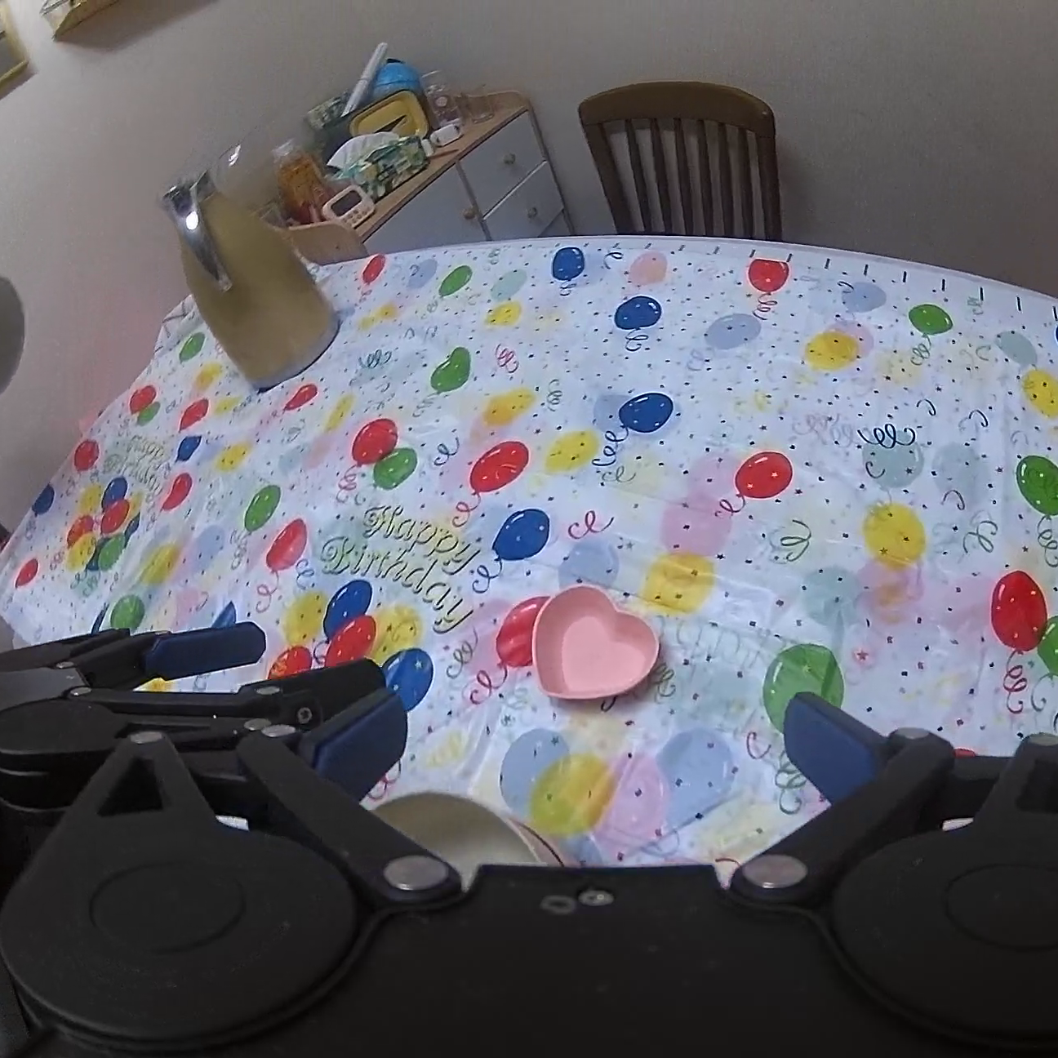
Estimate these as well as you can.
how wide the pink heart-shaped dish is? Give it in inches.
I'd put it at 2.8 inches.
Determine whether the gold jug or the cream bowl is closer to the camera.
The cream bowl, it seems.
